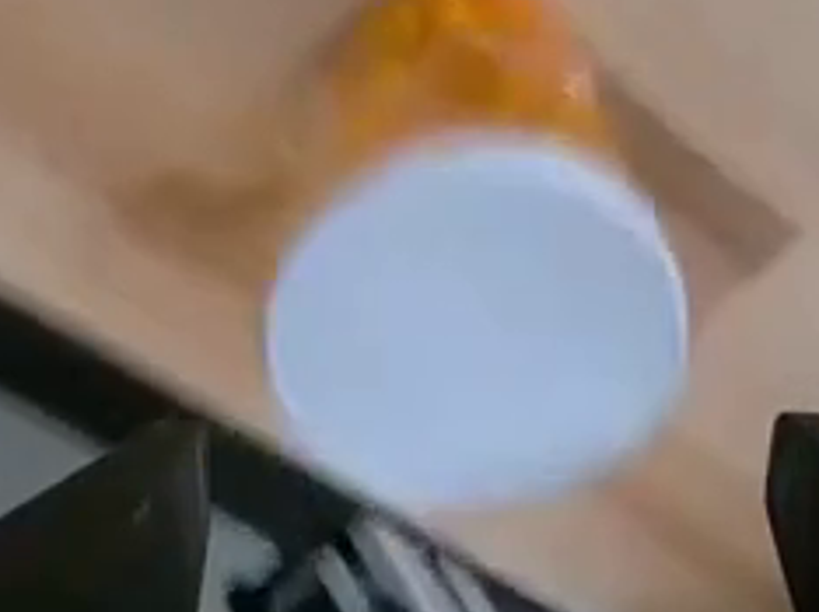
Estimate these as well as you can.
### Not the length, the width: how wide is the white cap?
1.7 in

